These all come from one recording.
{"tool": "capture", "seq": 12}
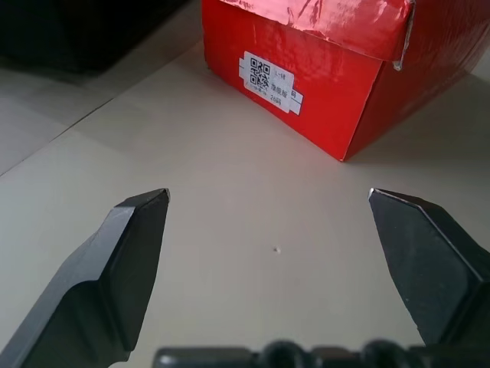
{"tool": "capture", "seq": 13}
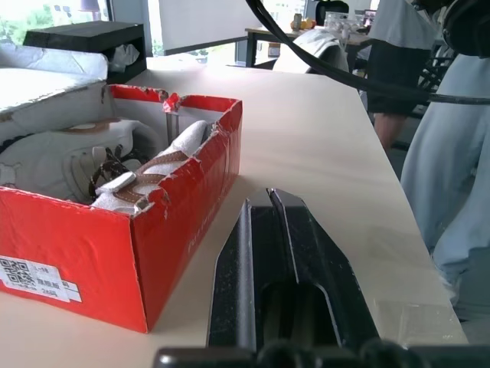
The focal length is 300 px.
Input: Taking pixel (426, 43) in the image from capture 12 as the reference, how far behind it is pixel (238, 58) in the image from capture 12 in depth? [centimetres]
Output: 7.3
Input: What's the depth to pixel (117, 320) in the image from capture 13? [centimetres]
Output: 17.0
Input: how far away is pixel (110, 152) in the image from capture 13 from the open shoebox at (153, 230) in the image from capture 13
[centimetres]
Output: 13.3
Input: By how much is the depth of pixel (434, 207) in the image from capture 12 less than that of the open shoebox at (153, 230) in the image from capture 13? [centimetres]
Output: 7.3
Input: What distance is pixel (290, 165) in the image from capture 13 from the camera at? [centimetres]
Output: 36.3
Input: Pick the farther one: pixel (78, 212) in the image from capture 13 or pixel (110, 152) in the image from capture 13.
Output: pixel (110, 152) in the image from capture 13
